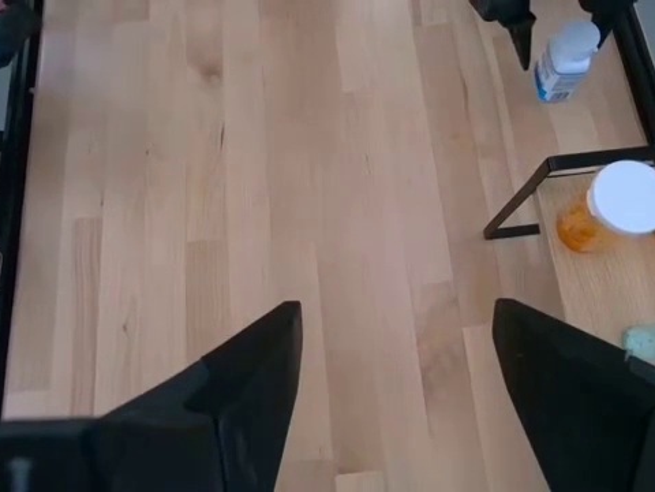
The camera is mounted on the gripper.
The spot at pixel (x=274, y=120) is more remote from the camera than the spot at pixel (x=255, y=362) by 452 mm.
The estimated distance from the spot at pixel (x=53, y=323) to the spot at pixel (x=652, y=246) is 563 mm.
The actual distance between the spot at pixel (x=274, y=120) and the spot at pixel (x=205, y=183) is close to 108 mm.
